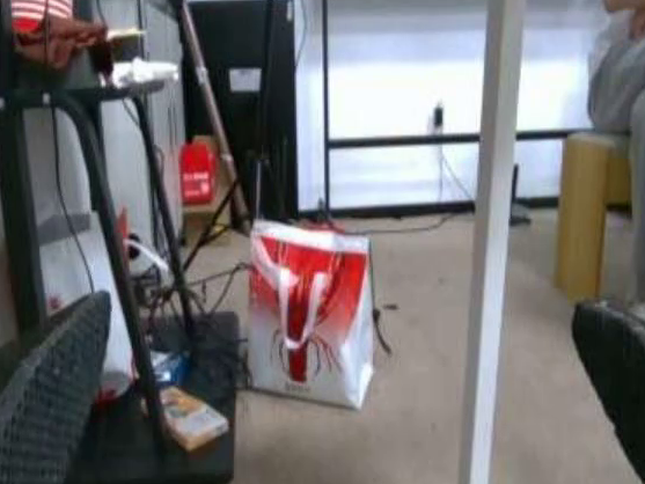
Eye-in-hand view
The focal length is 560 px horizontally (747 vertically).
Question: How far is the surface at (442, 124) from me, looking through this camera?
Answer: 3026 mm

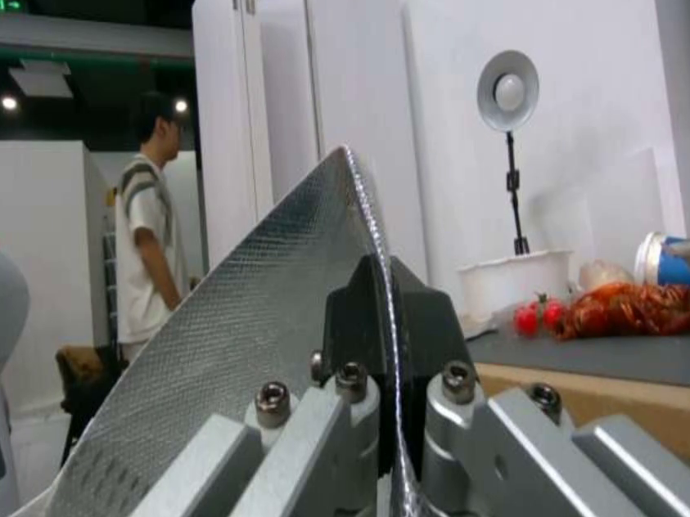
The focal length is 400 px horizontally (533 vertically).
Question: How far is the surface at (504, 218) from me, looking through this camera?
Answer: 1224 mm

